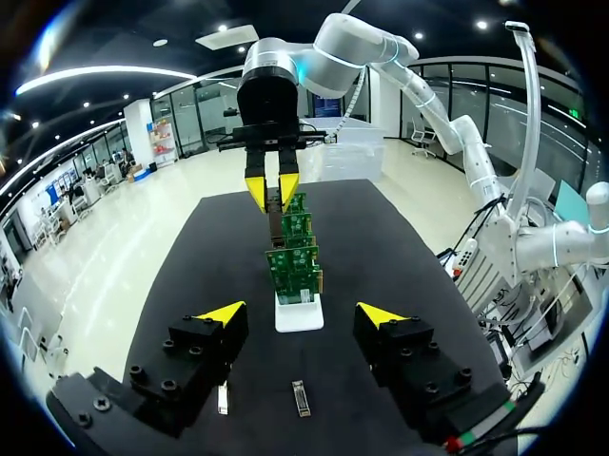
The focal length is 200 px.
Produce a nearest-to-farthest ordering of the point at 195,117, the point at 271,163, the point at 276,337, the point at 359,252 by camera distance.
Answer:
the point at 276,337, the point at 359,252, the point at 271,163, the point at 195,117

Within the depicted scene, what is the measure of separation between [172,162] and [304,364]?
6374mm

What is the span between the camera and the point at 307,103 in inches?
172.36

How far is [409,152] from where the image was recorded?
4.193m

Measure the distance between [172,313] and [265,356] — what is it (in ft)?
0.708

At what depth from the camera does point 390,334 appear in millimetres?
67

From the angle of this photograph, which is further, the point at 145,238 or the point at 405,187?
the point at 405,187

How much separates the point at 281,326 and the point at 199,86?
6.403 metres

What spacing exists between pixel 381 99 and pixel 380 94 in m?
0.139

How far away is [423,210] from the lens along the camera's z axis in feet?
6.789

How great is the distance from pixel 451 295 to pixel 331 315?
9.99 inches

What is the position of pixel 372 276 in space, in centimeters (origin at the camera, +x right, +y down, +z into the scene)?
(13.5, 9.3, 38.5)

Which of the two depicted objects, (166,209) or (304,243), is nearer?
(304,243)

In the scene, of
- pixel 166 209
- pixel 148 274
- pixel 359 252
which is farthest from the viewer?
pixel 166 209

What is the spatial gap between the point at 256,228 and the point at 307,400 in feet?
1.456

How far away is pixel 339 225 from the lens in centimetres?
53.7

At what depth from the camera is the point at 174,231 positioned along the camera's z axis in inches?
78.25

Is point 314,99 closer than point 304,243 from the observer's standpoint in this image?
No

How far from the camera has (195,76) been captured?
367.4 centimetres

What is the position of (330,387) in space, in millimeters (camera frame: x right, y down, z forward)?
(35, 220, 218)

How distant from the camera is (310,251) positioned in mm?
244

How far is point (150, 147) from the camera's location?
162.49 inches

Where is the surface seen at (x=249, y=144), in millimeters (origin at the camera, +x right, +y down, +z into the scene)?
(-69, -106, 222)
